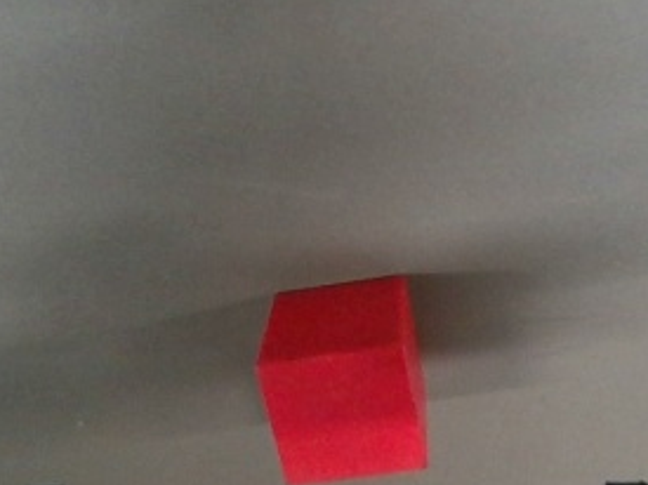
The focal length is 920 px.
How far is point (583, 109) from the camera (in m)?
0.223
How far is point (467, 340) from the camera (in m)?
0.245
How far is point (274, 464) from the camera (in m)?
0.260
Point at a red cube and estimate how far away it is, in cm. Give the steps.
Pixel: (345, 382)
Endpoints: (327, 285), (356, 478)
Size in pixels = √((356 - 327)² + (478 - 285)²) = 195 px
Physical size ≈ 4.8 cm
Distance = focal length × physical size / size in pixels = 920 × 4.8 / 195 = 22.6 cm
